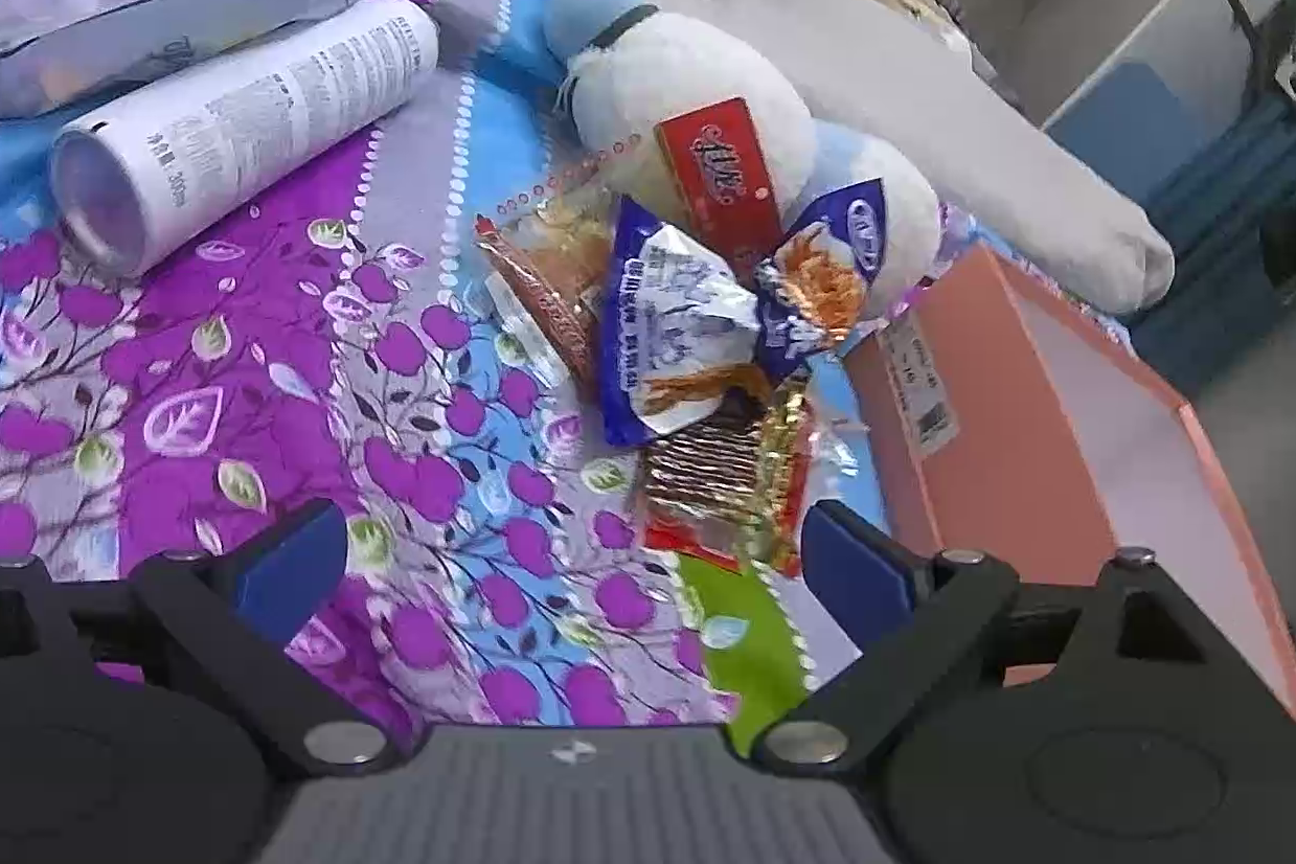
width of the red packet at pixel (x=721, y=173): 45 mm
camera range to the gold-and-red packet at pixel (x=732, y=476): 336 mm
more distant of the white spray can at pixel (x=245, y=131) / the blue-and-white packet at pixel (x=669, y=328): The blue-and-white packet
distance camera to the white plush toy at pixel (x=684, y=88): 378 mm
